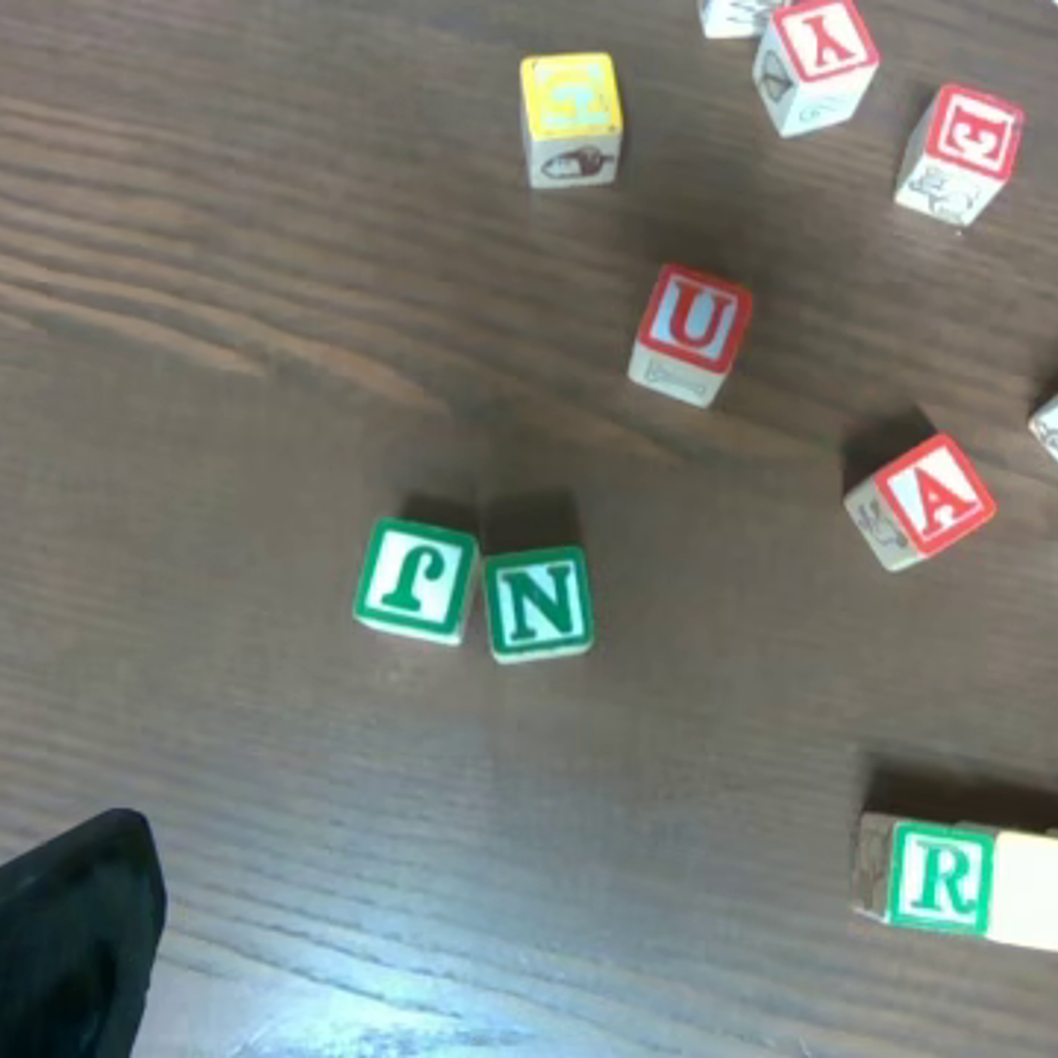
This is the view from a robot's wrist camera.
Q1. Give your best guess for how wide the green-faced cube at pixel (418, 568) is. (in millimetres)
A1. ~30 millimetres

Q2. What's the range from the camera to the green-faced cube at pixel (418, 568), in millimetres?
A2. ~273 millimetres

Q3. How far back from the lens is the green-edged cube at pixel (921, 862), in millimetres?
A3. ~269 millimetres

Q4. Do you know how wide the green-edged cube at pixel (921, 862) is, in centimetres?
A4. ~3.8 centimetres

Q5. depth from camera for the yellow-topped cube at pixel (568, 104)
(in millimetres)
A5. ~306 millimetres

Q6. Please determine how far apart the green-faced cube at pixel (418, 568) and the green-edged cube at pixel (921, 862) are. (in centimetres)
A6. ~16.5 centimetres

